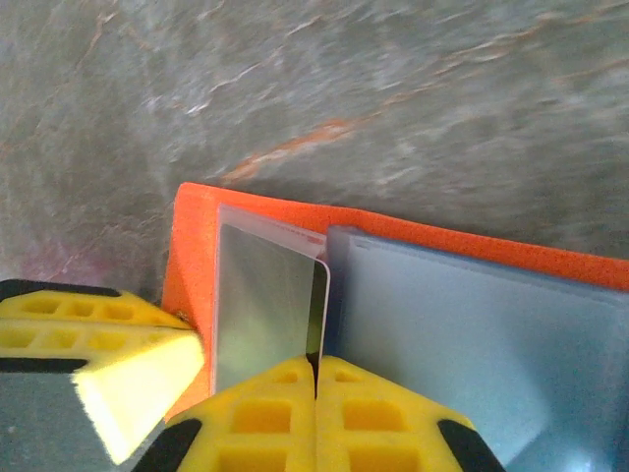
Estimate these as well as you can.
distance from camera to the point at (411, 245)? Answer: about 0.093 m
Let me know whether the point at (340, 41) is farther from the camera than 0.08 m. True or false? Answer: true
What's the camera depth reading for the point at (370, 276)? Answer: about 0.097 m
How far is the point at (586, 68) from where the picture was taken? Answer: about 0.075 m
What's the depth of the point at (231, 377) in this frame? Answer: about 0.130 m
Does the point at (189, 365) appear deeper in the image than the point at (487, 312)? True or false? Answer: true
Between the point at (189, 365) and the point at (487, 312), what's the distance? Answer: about 0.098 m
